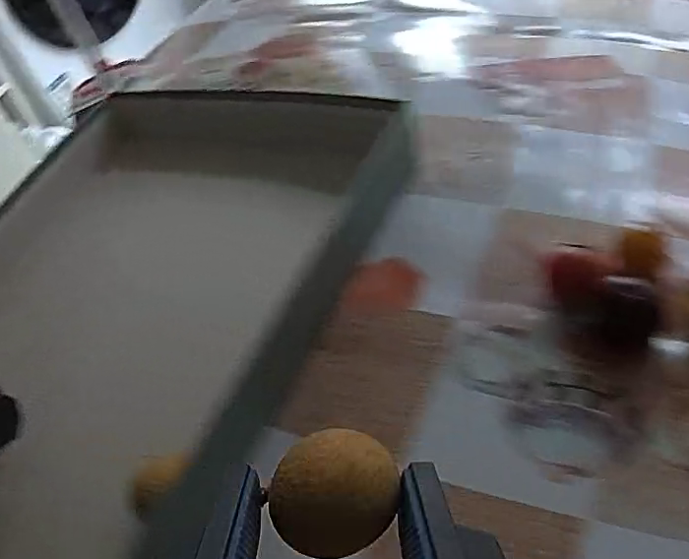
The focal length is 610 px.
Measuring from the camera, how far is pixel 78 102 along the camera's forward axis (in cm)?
131.8

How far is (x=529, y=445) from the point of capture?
0.617 ft

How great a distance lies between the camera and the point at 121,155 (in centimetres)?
36.0

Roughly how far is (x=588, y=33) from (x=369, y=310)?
0.244 metres

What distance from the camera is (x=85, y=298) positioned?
0.921 ft

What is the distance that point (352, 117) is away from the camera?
286 millimetres

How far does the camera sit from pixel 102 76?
1248 mm

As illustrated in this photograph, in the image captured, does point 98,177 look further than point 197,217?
Yes

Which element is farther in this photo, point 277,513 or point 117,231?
point 117,231

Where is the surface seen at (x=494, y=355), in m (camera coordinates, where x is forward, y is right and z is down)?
(0.214, 0.054, 0.027)

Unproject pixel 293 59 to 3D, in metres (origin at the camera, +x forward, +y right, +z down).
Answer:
(0.393, -0.033, -0.150)

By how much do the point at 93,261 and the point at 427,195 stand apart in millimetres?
173

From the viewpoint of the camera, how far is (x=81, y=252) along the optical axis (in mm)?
306

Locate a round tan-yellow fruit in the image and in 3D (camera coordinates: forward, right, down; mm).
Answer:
(335, 492), at (106, -2, 39)

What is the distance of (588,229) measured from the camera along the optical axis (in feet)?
0.793

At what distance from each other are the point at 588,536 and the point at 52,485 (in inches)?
7.88

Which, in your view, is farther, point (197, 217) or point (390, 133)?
point (197, 217)
